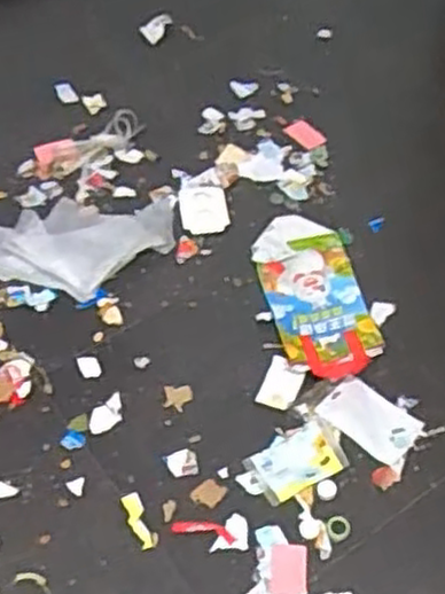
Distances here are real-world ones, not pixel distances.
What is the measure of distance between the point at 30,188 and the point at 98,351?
0.432 m

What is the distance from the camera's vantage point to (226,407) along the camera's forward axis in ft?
4.879

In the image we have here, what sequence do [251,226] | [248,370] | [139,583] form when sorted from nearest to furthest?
1. [139,583]
2. [248,370]
3. [251,226]

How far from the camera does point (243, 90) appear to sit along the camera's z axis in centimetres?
199.9

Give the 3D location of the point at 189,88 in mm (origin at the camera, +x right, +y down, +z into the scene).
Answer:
(-73, -476, 1997)

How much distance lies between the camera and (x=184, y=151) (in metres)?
1.862

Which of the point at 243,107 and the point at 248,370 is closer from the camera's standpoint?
the point at 248,370

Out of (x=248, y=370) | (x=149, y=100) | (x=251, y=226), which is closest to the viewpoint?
(x=248, y=370)

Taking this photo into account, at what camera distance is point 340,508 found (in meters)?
1.371

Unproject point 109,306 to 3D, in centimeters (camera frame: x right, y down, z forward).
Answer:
(-21.4, 2.0, 163.0)

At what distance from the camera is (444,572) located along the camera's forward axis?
1.304 m

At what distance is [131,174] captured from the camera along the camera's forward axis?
1816 millimetres

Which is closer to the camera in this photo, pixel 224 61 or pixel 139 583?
pixel 139 583

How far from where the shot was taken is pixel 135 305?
1628 mm

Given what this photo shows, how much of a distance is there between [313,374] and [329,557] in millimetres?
340

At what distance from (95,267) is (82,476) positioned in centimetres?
44.1

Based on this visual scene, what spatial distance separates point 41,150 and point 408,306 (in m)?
0.850

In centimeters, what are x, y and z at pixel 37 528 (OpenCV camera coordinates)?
(-30.1, 37.6, 136.2)

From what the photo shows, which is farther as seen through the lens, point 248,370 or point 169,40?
point 169,40

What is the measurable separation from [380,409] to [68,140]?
2.968 ft

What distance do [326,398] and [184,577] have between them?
15.96 inches

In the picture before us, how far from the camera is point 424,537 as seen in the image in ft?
4.401

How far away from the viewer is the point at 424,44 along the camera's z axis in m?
2.139
